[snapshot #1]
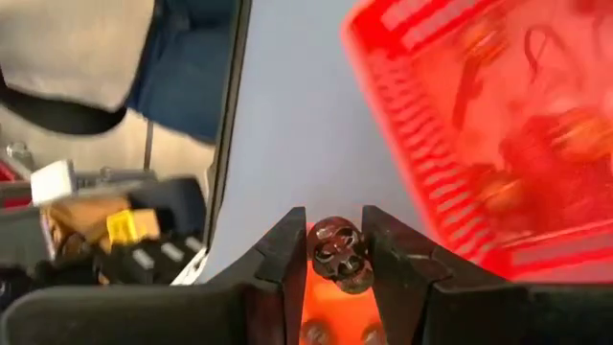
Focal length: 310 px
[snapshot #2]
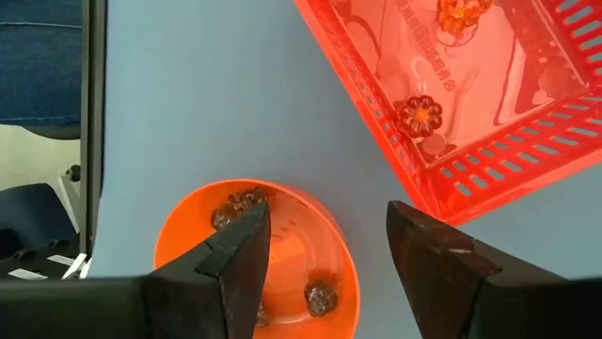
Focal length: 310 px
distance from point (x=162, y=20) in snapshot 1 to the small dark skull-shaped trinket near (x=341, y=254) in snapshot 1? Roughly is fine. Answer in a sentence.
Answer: Taking depth into account, point (x=162, y=20) in snapshot 1 and the small dark skull-shaped trinket near (x=341, y=254) in snapshot 1 are 0.60 m apart.
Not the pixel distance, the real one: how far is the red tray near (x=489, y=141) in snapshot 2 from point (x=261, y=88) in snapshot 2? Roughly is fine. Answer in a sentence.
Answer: Measured point to point, the red tray near (x=489, y=141) in snapshot 2 and point (x=261, y=88) in snapshot 2 are 0.13 m apart.
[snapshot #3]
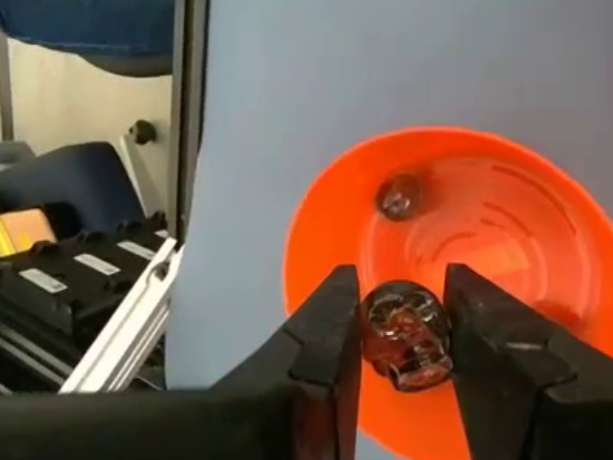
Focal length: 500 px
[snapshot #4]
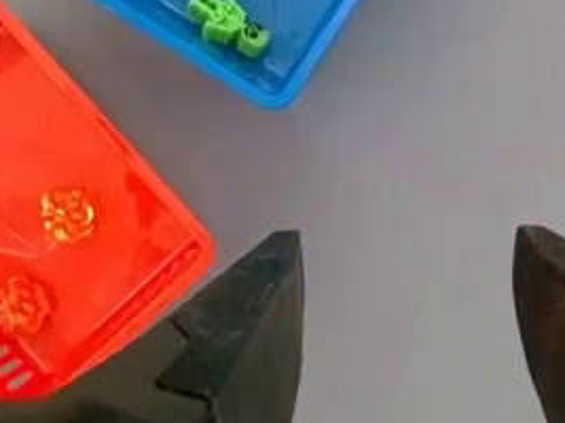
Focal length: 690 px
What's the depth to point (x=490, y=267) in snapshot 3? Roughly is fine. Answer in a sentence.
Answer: The scene depth at point (x=490, y=267) in snapshot 3 is 0.19 m.
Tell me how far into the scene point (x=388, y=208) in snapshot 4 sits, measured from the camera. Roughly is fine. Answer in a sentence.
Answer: The distance between the lens and point (x=388, y=208) in snapshot 4 is 0.28 m.
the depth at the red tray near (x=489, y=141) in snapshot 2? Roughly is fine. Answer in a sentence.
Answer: The red tray near (x=489, y=141) in snapshot 2 is at a depth of 0.16 m.
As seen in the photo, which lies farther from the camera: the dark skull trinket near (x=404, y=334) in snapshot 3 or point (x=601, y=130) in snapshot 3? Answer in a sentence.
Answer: When the dark skull trinket near (x=404, y=334) in snapshot 3 and point (x=601, y=130) in snapshot 3 are compared by camera distance, the farther is point (x=601, y=130) in snapshot 3.
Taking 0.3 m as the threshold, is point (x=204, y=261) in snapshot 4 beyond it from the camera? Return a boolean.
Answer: false
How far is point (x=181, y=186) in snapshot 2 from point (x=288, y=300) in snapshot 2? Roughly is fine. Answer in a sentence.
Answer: Going straight from point (x=181, y=186) in snapshot 2 to point (x=288, y=300) in snapshot 2 covers 0.11 m.
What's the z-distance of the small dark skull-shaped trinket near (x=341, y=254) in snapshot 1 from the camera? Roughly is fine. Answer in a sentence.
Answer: The range from the camera to the small dark skull-shaped trinket near (x=341, y=254) in snapshot 1 is 0.09 m.
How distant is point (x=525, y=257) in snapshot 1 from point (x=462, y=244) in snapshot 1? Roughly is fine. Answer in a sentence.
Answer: The 3D distance between point (x=462, y=244) in snapshot 1 and point (x=525, y=257) in snapshot 1 comes to 0.04 m.
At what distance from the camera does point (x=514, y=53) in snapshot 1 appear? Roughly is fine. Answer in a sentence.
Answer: Looking through the camera, point (x=514, y=53) in snapshot 1 is about 0.16 m away.
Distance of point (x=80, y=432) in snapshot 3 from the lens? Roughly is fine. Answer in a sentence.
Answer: Relative to the camera, point (x=80, y=432) in snapshot 3 sits at a depth of 0.04 m.
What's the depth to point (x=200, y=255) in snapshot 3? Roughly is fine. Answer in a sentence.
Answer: The z-distance from the camera to point (x=200, y=255) in snapshot 3 is 0.28 m.
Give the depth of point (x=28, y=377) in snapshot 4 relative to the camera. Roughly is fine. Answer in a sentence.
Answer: Point (x=28, y=377) in snapshot 4 lies at roughly 0.29 m from the camera.
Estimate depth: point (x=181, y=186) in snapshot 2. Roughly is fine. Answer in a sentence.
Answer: As far as I can tell, point (x=181, y=186) in snapshot 2 is 0.22 m from the camera.
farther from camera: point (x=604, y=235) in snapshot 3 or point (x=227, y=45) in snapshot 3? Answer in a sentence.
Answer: Comparing how far point (x=604, y=235) in snapshot 3 and point (x=227, y=45) in snapshot 3 are from the camera, the farther is point (x=227, y=45) in snapshot 3.
